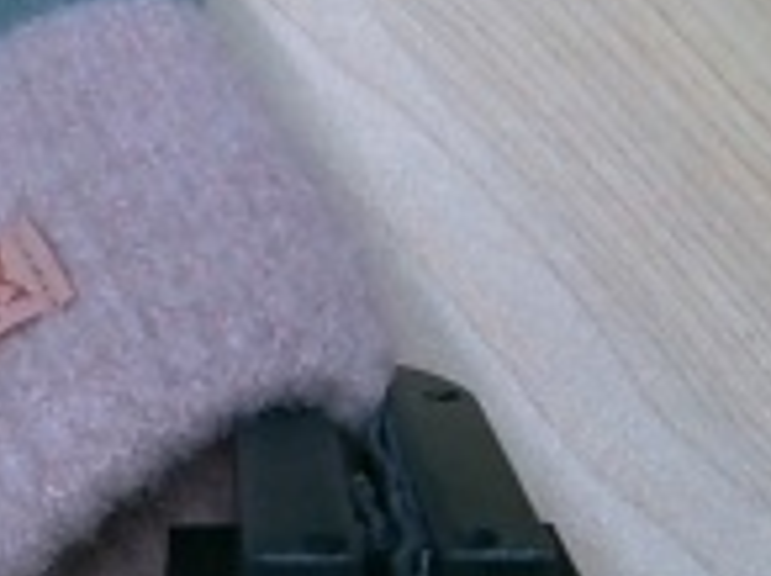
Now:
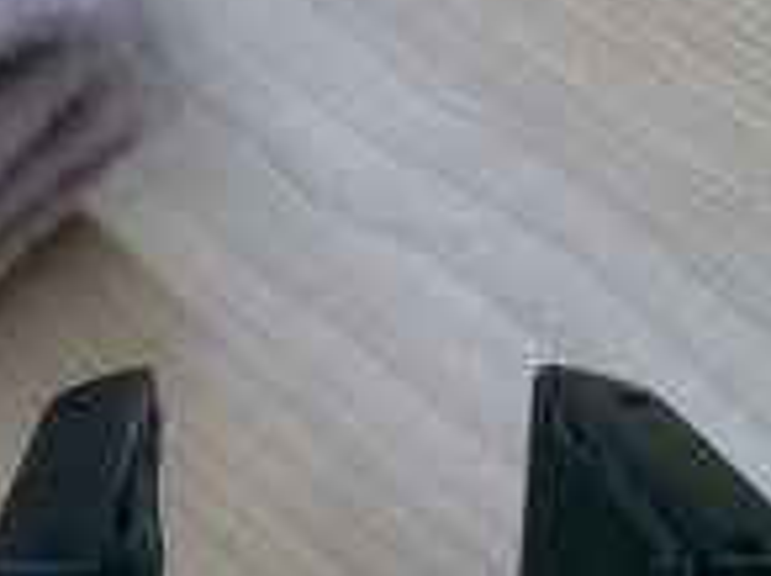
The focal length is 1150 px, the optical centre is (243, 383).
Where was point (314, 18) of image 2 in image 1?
[535, 280]
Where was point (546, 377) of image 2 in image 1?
on the gripper
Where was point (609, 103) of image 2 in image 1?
out of view
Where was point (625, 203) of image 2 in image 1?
out of view
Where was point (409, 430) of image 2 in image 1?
out of view
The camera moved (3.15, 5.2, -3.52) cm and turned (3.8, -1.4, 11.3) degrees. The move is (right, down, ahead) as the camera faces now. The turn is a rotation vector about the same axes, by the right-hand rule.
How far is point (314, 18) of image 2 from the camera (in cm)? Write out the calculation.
Same point in image 1: (535, 280)
Lens distortion: small
Without the rotation = (535, 280) rotated by (-3.8, 1.4, -11.3) degrees = (545, 298)
Parallax in y = 298 − 18 = 280 px
Pixels from centre = 298 − 383 = -85 px
Depth = (focal length × move down − pixels from centre × move ahead) ÷ parallax = (1150 × 5.2 − (-85) × (-3.52)) ÷ 280 = (5980 − 299.2) ÷ 280 = 5680.8 ÷ 280 = 20.3 cm
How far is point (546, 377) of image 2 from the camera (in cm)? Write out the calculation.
Same point in image 1: it moves with the camera, so can't triangulate
Depth by eye ≈ 10.1 cm
